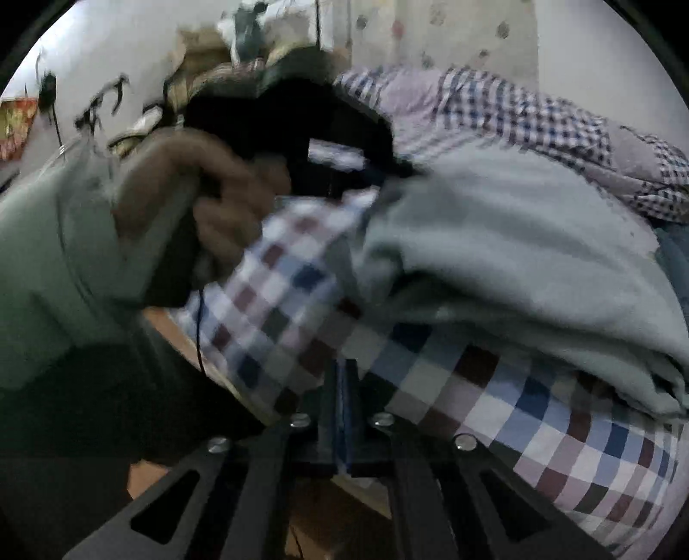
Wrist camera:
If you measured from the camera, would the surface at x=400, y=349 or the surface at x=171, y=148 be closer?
It's the surface at x=171, y=148.
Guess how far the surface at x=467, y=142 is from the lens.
Estimated at 54.6 centimetres.
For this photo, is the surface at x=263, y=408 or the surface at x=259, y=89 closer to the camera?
The nearer one is the surface at x=259, y=89.
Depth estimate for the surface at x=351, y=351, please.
About 17.7 centimetres from the camera.
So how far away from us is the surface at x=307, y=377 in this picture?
Roughly 18.0 centimetres.
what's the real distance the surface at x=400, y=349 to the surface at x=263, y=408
Around 11.0 centimetres, point to point.
